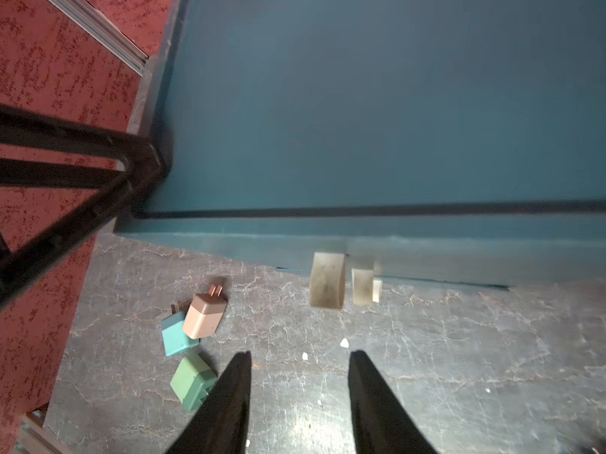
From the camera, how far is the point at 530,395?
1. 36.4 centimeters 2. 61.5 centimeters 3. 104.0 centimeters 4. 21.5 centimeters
4. 21.5 centimeters
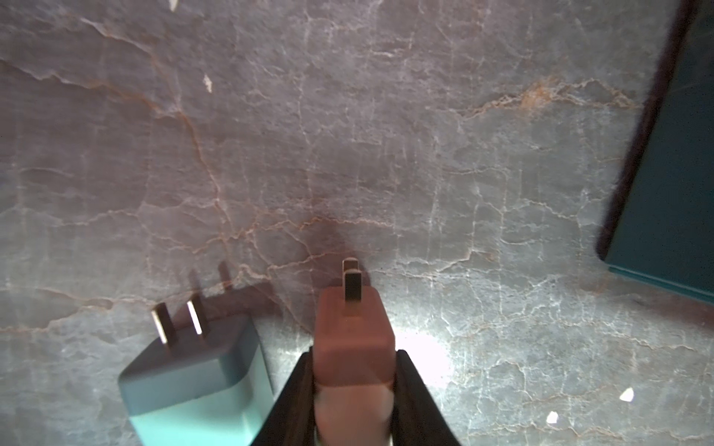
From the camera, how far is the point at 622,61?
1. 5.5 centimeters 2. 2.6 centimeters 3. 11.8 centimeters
3. 11.8 centimeters
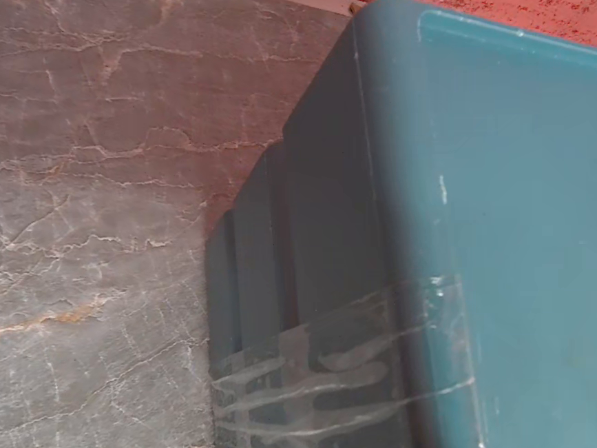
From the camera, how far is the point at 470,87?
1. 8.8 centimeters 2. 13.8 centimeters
2. 13.8 centimeters
